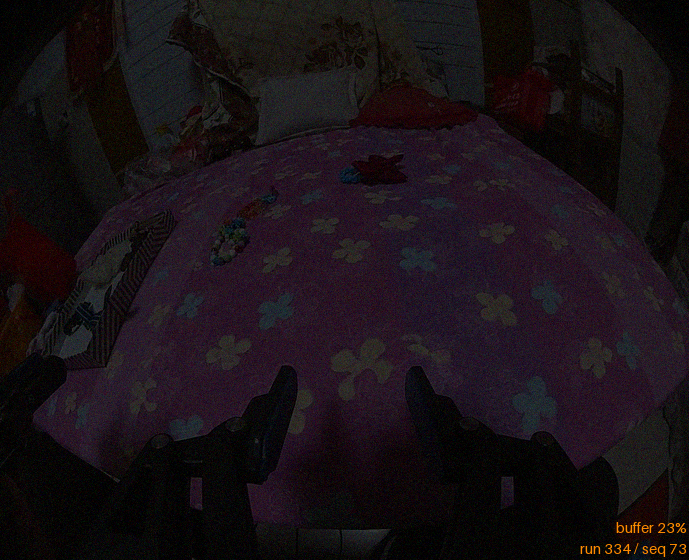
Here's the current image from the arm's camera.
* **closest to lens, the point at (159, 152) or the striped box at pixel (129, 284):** the striped box at pixel (129, 284)
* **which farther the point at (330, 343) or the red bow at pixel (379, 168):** the red bow at pixel (379, 168)
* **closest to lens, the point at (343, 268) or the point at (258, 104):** the point at (343, 268)
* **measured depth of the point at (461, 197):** 32 cm
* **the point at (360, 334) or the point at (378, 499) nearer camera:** the point at (378, 499)
